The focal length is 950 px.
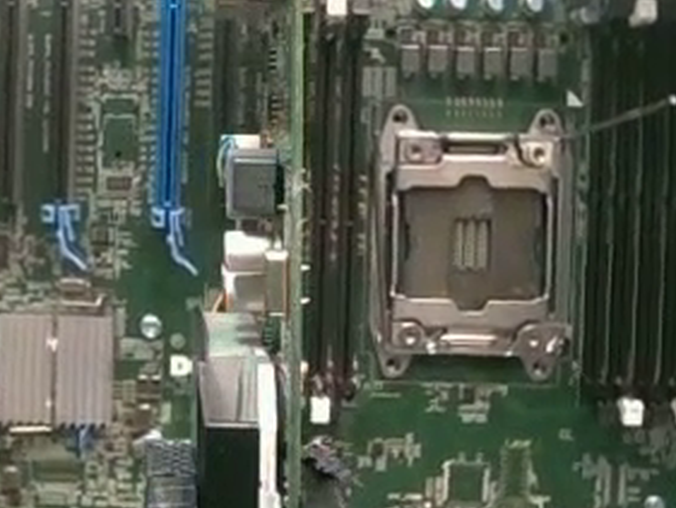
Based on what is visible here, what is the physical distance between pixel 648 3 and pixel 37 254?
9.62 inches

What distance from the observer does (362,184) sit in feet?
1.193

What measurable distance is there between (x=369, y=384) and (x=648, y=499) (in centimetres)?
11.6

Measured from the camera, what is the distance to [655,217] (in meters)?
0.380

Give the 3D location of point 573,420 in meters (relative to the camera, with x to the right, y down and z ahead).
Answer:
(0.088, 0.063, 0.384)

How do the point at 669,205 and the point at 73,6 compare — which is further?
the point at 669,205

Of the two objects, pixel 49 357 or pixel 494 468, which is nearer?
pixel 49 357

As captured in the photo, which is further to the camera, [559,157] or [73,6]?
[559,157]

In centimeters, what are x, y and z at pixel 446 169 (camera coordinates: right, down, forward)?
(4.0, -3.2, 36.5)

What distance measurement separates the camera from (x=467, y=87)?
14.45 inches

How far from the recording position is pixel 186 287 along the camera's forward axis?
36.1cm

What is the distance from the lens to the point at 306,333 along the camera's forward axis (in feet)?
1.196

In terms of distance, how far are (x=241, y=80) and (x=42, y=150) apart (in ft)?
0.264

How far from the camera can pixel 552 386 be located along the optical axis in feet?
1.252

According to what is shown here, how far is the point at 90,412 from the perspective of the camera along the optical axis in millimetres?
352

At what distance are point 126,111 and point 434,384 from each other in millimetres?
157

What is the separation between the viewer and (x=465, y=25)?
365 mm

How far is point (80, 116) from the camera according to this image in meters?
0.350

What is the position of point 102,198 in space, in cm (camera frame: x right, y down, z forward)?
(-9.0, -2.1, 35.3)

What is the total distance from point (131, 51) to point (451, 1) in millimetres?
122

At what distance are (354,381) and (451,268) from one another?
2.22 inches
